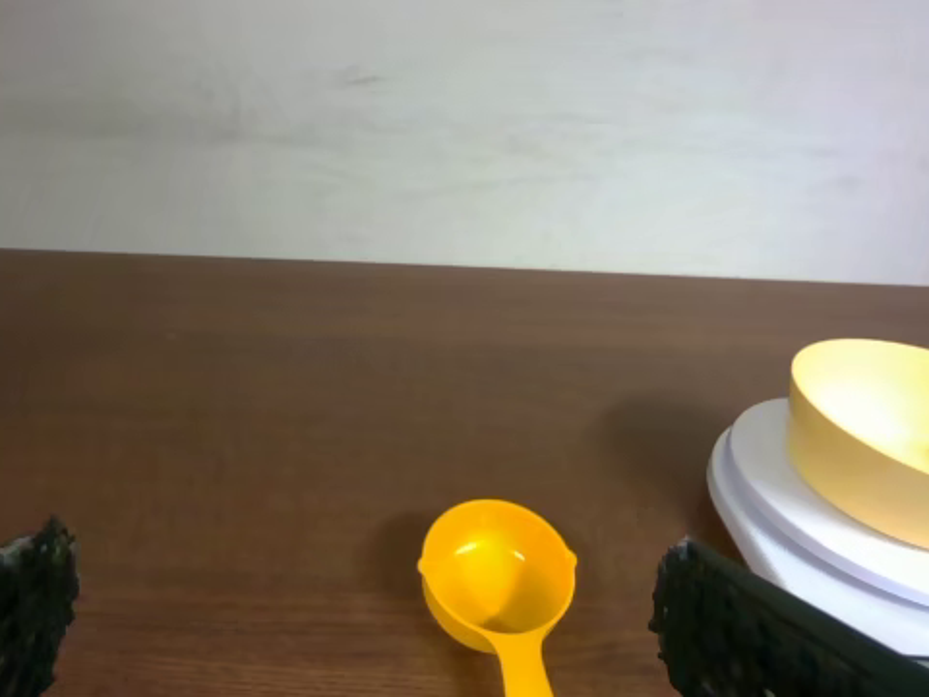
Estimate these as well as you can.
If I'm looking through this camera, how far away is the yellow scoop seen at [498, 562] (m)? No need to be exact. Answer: About 0.29 meters
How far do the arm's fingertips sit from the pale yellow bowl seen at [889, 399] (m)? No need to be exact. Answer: About 0.36 meters
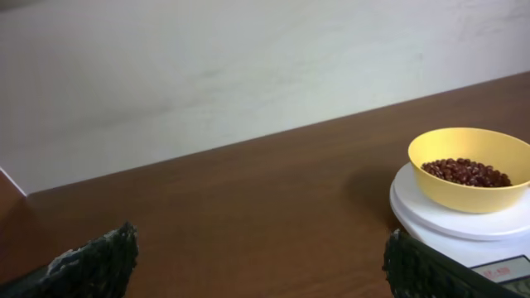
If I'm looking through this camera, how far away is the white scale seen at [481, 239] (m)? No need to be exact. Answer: About 0.27 meters
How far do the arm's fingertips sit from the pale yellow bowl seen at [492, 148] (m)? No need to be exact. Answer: About 0.36 meters
